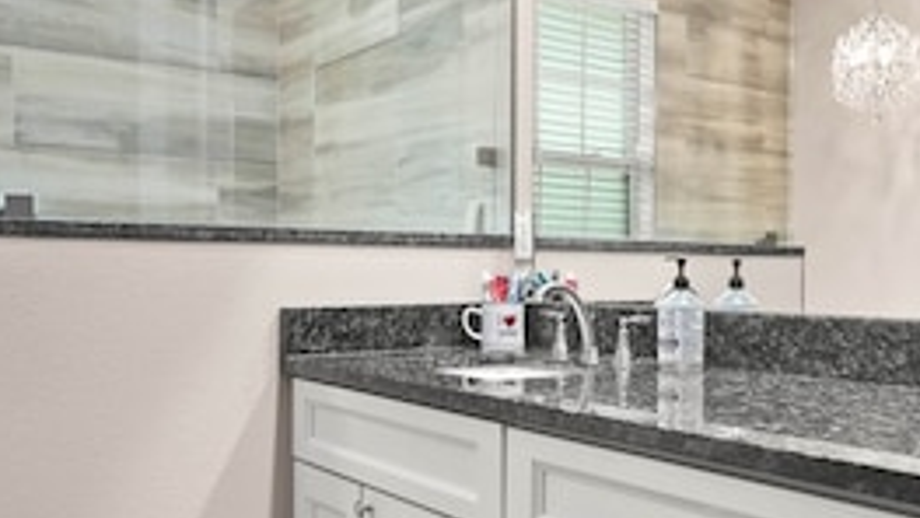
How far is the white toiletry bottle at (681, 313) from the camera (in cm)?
187.3
